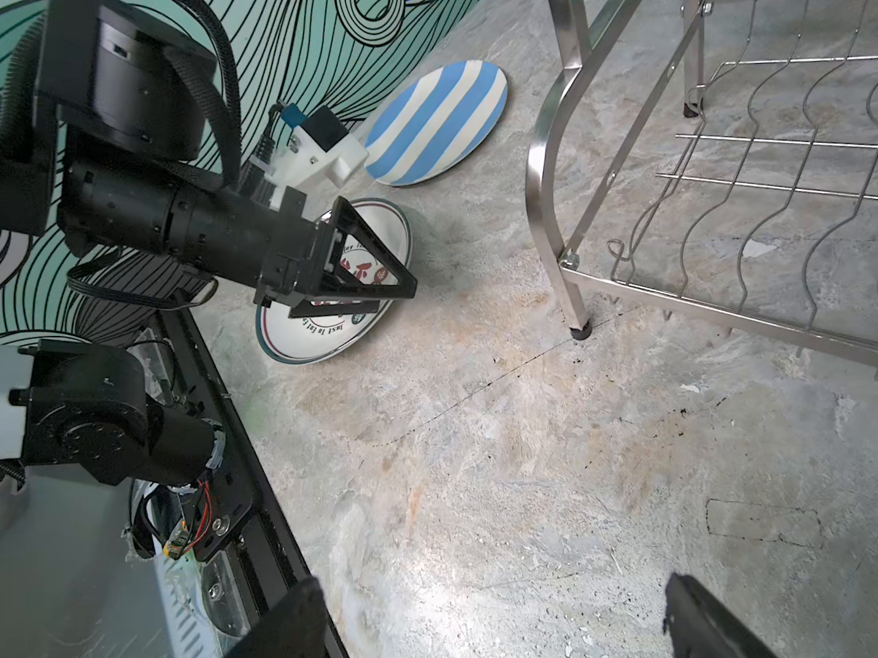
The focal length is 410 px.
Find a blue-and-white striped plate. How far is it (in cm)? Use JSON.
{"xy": [445, 113], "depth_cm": 52.7}
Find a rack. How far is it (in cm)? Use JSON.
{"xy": [850, 223], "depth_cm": 28.1}
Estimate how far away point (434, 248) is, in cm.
43.1
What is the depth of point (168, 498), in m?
0.41
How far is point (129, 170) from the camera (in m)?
0.25
